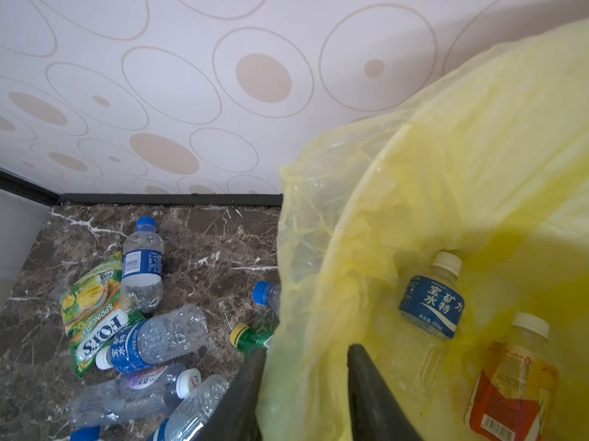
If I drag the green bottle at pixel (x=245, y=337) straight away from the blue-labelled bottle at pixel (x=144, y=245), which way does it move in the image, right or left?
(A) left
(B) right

(B) right

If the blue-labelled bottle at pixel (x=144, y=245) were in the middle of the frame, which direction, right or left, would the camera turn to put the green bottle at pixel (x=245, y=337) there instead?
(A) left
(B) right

(B) right

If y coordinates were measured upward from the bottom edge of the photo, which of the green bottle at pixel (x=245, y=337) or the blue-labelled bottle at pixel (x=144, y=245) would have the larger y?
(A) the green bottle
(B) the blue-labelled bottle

(B) the blue-labelled bottle

